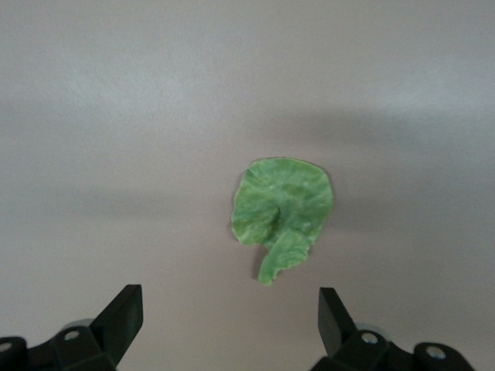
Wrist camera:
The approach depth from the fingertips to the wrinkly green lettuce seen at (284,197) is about 0.17 m.
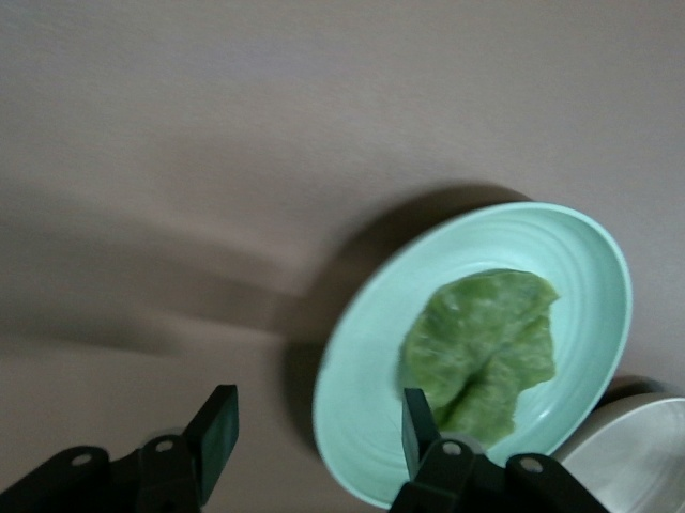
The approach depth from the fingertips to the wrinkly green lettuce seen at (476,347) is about 0.07 m.
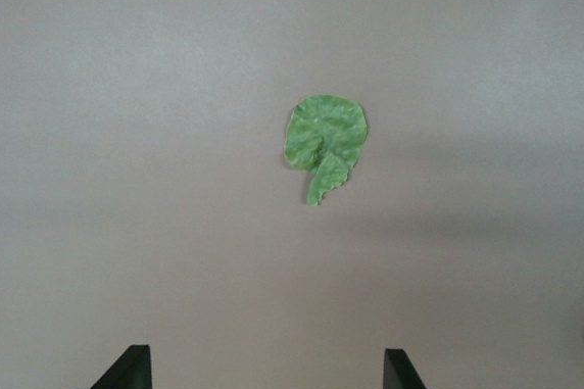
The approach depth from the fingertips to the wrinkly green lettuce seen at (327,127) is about 0.38 m.
